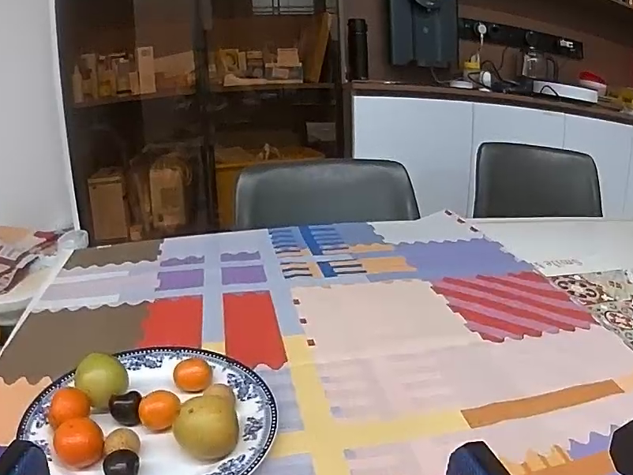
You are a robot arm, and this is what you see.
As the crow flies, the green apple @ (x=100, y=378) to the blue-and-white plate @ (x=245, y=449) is 14 centimetres.
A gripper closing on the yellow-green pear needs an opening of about 5 centimetres.
